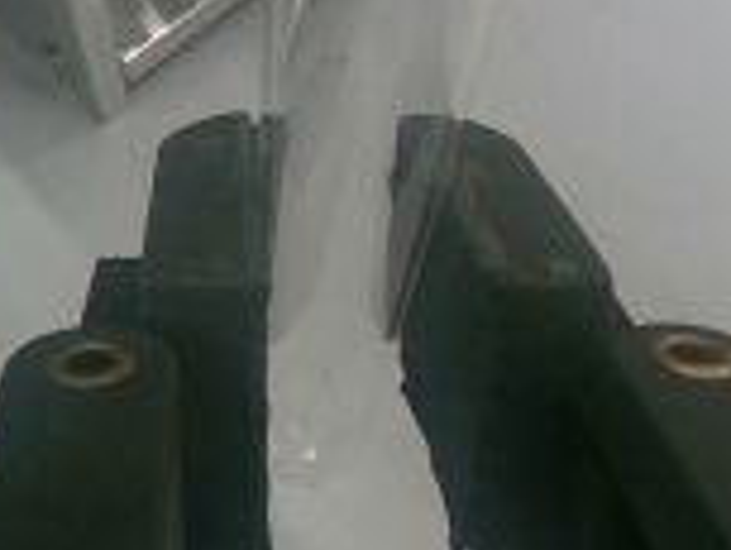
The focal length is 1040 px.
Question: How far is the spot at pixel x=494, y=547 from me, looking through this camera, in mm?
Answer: Depth: 86 mm.

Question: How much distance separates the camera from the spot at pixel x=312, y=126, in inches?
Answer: Maybe 2.9 in.

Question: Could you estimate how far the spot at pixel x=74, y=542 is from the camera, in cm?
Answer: The spot at pixel x=74, y=542 sits about 5.6 cm away.

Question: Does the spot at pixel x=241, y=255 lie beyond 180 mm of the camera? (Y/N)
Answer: N

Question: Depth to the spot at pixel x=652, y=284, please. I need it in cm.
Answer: Around 19.2 cm.

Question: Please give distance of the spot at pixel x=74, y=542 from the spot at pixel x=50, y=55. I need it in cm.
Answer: Close to 15.7 cm.

